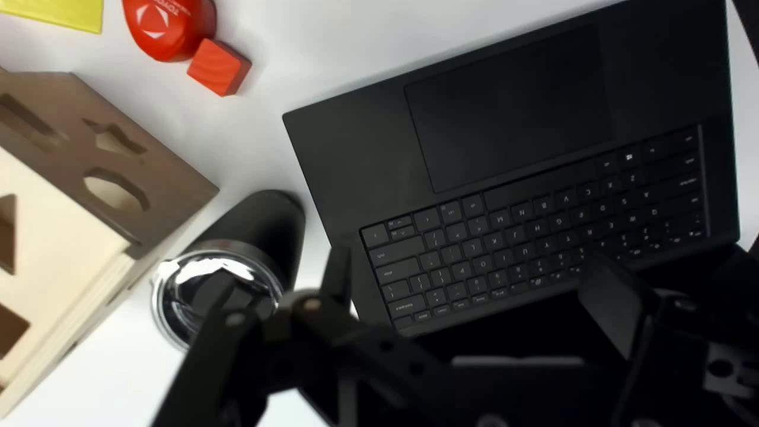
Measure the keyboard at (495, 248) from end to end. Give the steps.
True size ≈ 28.8 cm
Endpoints: (379, 285), (702, 185)
Apparent size = sqrt((702 - 379)^2 + (285 - 185)^2) = 338 px
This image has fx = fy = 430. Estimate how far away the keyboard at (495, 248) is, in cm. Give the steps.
Depth = focal length * true size / apparent size = 430 * 28.8 / 338 = 36.6 cm
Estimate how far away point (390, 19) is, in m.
0.33
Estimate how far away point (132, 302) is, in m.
0.39
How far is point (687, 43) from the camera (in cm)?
33.3
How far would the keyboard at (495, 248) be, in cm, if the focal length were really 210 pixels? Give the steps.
Depth = focal length * true size / apparent size = 210 * 28.8 / 338 = 17.9 cm
